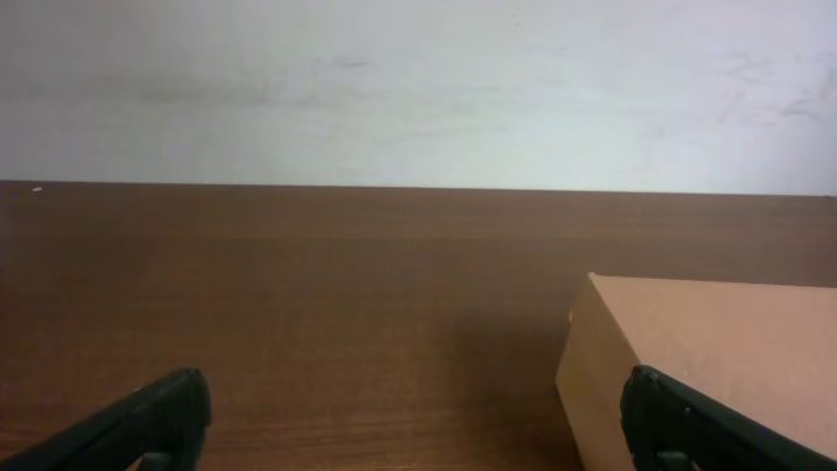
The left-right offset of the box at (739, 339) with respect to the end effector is 17.6 cm to the right.
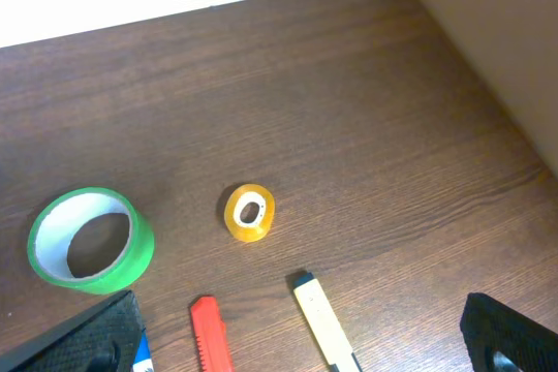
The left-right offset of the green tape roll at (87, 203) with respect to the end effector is 20.8 cm to the left.
